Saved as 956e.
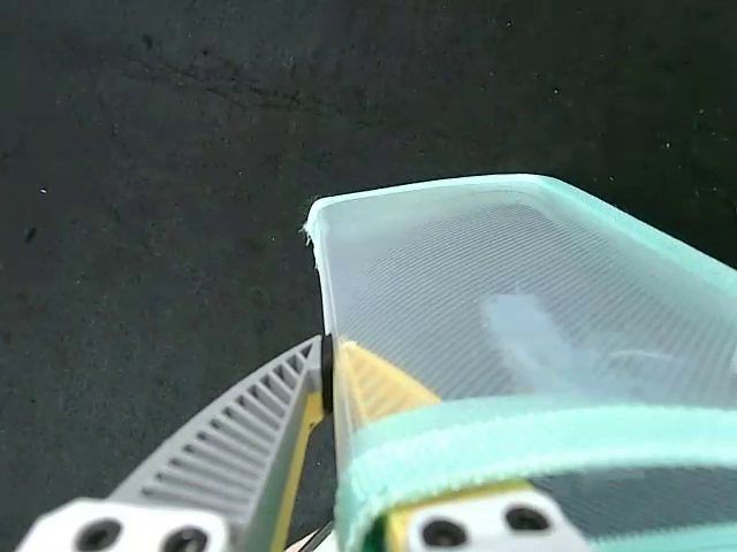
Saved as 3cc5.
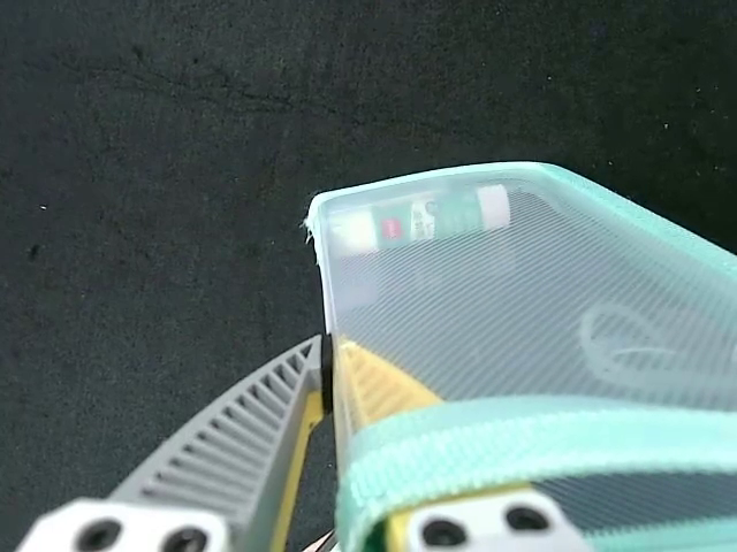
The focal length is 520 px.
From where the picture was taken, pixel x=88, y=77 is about 10.5 inches away.
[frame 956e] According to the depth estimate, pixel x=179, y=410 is 10.7 inches from the camera.
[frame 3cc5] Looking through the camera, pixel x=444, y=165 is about 10.3 inches away.
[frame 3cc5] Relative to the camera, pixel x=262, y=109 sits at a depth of 10.4 inches.
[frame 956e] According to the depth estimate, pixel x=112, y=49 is 10.4 inches from the camera.
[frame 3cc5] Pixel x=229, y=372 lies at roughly 10.7 inches from the camera.
